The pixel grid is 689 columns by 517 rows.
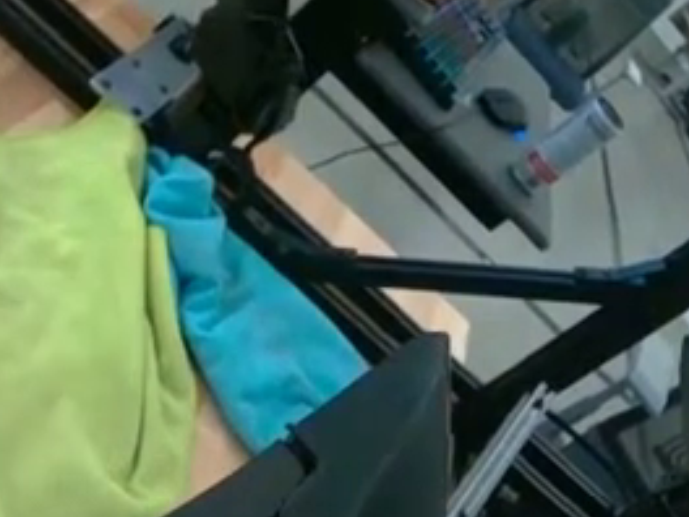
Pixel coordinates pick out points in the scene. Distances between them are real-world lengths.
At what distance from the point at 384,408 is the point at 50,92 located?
66.3 centimetres

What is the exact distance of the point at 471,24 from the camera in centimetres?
115.5

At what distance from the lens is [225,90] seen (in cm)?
65.0

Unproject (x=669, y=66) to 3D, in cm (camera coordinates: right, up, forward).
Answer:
(181.2, 107.4, 447.2)

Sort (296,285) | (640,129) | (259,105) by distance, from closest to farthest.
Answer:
(259,105)
(296,285)
(640,129)

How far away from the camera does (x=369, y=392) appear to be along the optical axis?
87 mm

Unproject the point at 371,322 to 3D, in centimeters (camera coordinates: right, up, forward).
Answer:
(2.8, -5.8, 79.0)

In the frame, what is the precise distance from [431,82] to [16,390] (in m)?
0.710

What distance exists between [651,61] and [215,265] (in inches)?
174.56

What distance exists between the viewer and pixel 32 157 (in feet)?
2.023

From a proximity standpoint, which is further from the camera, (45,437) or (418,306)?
(418,306)

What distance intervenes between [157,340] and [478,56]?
0.812 metres

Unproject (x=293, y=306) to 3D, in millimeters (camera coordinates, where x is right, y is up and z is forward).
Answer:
(-38, -38, 702)

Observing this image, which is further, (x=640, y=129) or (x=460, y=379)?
(x=640, y=129)

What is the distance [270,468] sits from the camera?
0.072 m

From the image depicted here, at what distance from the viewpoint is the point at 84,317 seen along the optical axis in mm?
567

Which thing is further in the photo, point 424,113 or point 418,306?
point 424,113

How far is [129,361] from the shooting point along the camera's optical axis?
56.7 centimetres

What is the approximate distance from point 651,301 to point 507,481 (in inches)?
9.52

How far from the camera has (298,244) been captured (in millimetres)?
744

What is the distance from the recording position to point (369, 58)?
1042mm

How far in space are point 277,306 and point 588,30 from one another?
303.1 centimetres

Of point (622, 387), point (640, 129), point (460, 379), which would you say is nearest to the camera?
point (460, 379)
